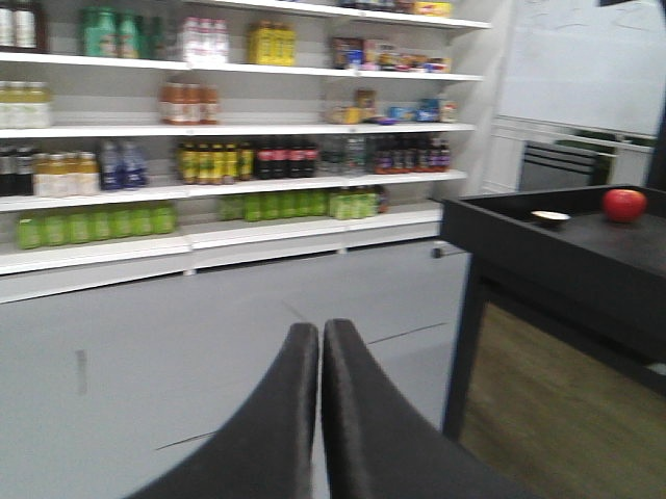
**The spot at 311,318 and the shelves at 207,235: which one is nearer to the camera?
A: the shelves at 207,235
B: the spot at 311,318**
B

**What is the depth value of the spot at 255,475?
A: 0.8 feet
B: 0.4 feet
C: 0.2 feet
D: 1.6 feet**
C

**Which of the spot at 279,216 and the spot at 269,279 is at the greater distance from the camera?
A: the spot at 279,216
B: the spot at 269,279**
A

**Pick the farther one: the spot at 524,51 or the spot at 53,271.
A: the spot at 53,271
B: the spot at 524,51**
B

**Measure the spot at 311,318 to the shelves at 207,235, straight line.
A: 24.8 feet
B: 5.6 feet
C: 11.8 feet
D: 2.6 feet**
D

